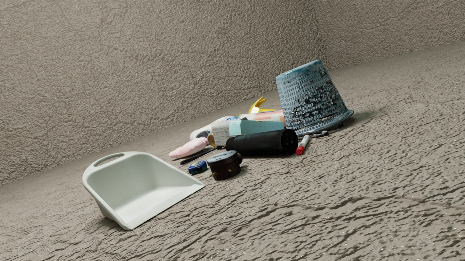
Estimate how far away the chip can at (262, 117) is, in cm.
128.7
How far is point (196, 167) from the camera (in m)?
0.987
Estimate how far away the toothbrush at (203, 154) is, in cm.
120.7
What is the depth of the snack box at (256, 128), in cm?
110.0
